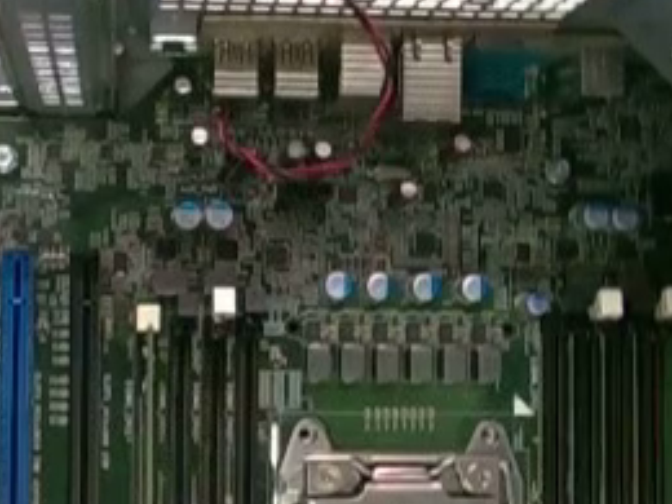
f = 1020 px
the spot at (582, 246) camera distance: 33.5 centimetres.
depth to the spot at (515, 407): 32.4 centimetres.
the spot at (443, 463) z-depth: 31.4 centimetres.
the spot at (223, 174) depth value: 31.2 centimetres.
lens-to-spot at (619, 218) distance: 33.0 centimetres.
